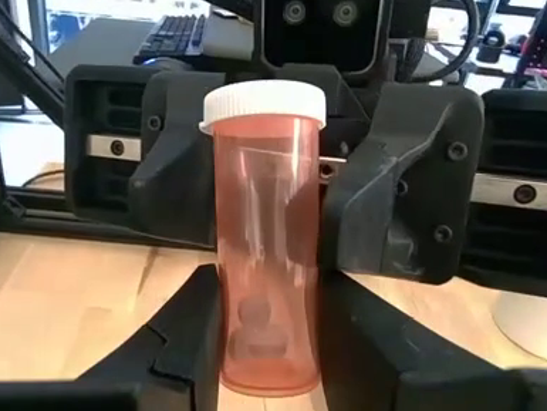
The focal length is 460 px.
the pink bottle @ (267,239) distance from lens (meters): 0.093
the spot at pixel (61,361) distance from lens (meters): 0.367
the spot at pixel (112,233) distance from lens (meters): 0.514
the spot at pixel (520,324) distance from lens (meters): 0.475
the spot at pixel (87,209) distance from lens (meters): 0.185
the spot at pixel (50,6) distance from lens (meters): 2.564
